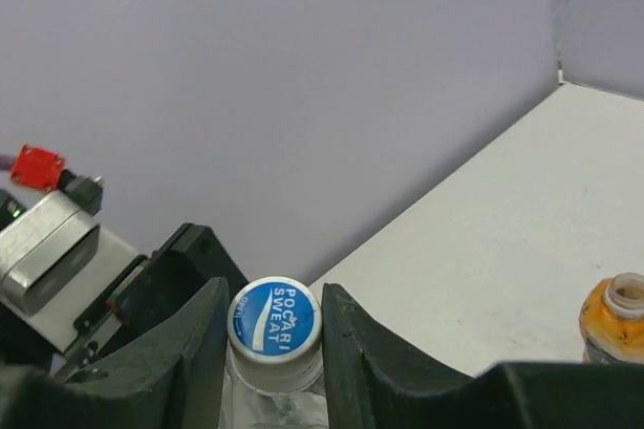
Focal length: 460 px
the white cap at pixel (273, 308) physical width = 2.5 centimetres
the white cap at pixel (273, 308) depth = 12.5 centimetres
